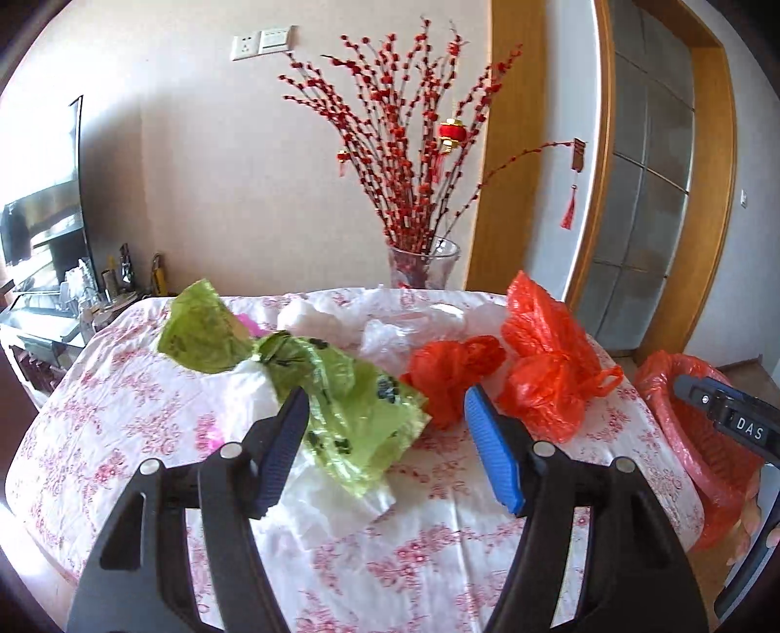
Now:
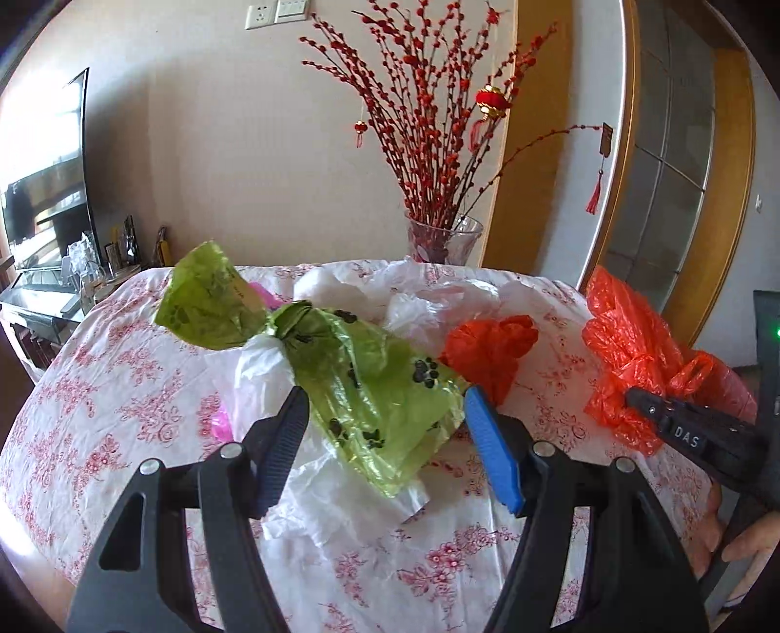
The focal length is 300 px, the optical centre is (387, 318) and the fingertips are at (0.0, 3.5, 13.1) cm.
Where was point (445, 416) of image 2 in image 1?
[405, 427]
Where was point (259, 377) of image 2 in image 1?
[247, 397]
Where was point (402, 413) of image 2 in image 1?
[367, 425]
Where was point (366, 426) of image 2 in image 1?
[337, 436]
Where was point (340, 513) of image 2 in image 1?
[316, 512]
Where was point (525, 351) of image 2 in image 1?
[491, 368]
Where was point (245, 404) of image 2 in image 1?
[237, 421]
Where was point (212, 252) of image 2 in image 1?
[205, 290]
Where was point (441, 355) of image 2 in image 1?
[406, 374]
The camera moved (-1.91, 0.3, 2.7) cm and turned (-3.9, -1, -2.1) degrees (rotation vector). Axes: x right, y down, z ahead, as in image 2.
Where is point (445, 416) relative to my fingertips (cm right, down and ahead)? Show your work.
Same point in image 1: (405, 427)
Lens distortion: small
With the camera's turn undone = (405, 427) rotated by (3.9, 1, 2.1) degrees = (406, 405)
Shift in x = 406 - 445 = -39 px
Pixels from centre = 406 - 387 = 19 px
Depth = (focal length * move right - pixels from centre * move ahead) / shift = (300 * (-1.91) - 19 * 2.7) / (-39) = (-573 - 51.3) / (-39) = -624.3 / (-39) = 16.0 cm
Right of the camera ≈ 3.3 cm
Down from the camera ≈ 5.5 cm
Offset = (right, down, depth) - fingertips = (3.3, 5.5, 16.0) - (0.0, 3.5, 13.1) = (3.3, 2.0, 2.9) cm
Between the fingers? no
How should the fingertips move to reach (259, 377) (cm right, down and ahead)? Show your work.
Same point in image 1: (247, 397)
Lens distortion: too large to triangulate
Depth ≈ 15.7 cm
Right of the camera ≈ -7.3 cm
Down from the camera ≈ 3.4 cm
Offset = (right, down, depth) - fingertips = (-7.3, 3.4, 15.7) - (0.0, 3.5, 13.1) = (-7.3, -0.1, 2.6) cm
Between the fingers? no
